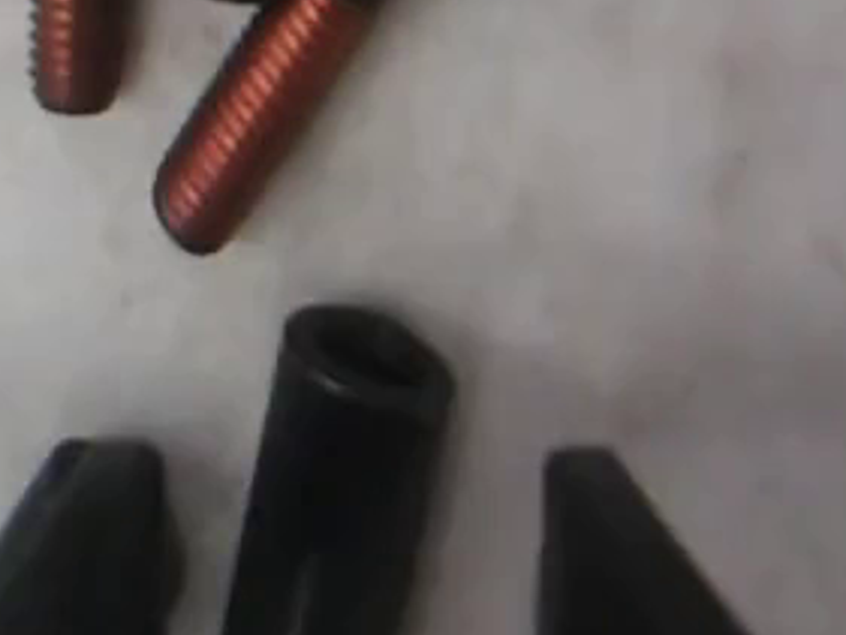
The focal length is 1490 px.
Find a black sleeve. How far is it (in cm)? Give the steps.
Pixel: (335, 561)
Opposite edges: (241, 539), (415, 576)
Apparent size = sqrt((415 - 241)^2 + (576 - 539)^2) = 178 px
True size ≈ 1.6 cm
Depth = focal length * true size / apparent size = 1490 * 1.6 / 178 = 13.4 cm
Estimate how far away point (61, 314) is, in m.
0.148
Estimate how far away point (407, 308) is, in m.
0.142
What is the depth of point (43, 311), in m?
0.148
